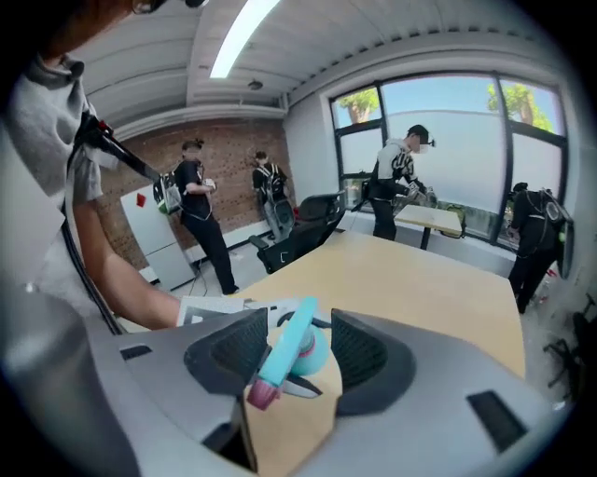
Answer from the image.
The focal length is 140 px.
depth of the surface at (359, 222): 246 centimetres
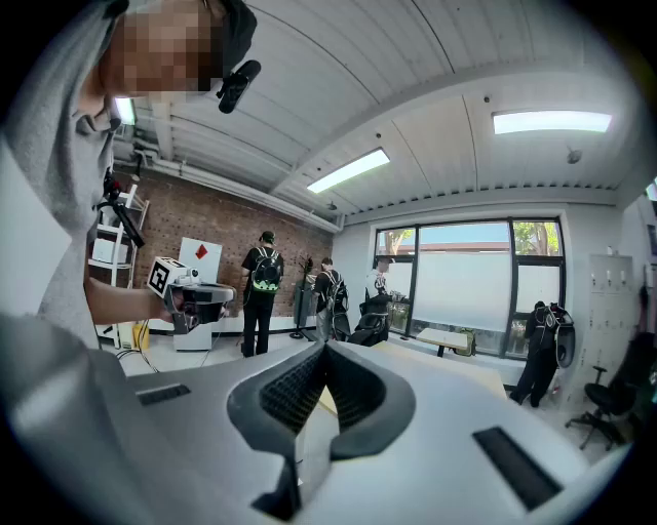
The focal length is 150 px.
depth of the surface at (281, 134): 158 centimetres
